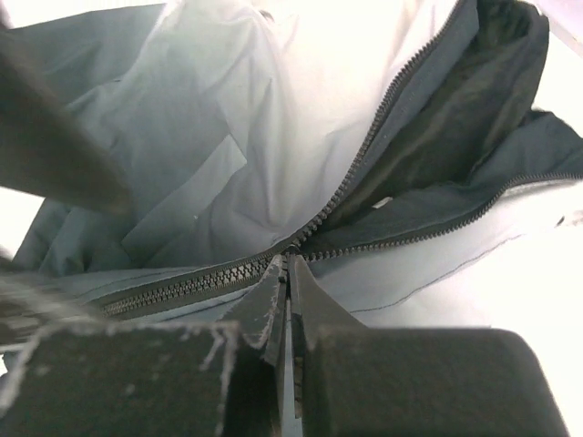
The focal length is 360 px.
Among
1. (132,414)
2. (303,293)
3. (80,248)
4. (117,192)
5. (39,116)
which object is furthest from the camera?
(80,248)

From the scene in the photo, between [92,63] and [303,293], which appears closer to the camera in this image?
[303,293]

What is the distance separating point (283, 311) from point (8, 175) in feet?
0.43

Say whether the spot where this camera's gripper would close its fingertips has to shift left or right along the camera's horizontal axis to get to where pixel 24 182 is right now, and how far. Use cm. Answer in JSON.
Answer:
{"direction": "left", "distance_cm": 11.0}

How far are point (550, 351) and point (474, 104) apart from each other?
9.58 inches

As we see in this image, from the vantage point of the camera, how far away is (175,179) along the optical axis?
1.025ft

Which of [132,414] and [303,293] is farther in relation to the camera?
[303,293]

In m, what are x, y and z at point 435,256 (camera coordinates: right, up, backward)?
(0.130, -0.032, -0.323)

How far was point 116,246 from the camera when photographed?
0.30m

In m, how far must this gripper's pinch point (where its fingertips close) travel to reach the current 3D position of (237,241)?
0.16

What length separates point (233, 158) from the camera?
31.0 centimetres

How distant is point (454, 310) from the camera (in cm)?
33.2

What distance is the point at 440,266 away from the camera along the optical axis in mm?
330

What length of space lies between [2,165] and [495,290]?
386 millimetres

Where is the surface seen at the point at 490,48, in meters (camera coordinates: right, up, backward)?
(0.170, 0.148, -0.302)

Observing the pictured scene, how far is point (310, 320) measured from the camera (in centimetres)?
8.0

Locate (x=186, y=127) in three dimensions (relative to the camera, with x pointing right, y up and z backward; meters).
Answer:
(-0.096, 0.084, -0.317)

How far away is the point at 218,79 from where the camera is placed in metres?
0.32

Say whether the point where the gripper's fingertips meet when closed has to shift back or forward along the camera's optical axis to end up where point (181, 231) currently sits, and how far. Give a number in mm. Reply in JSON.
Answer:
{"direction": "forward", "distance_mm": 156}

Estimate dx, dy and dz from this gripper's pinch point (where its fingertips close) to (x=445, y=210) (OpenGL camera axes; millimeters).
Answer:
(125, 26, -137)

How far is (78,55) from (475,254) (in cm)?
41.8

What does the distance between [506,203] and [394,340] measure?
0.35 meters

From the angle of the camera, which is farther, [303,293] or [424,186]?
[424,186]

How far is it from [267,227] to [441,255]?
0.531 feet

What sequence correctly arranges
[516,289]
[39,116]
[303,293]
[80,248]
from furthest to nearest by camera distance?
[516,289] > [80,248] > [39,116] > [303,293]

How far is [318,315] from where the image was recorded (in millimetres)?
84

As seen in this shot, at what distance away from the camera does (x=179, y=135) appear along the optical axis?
31.6 cm
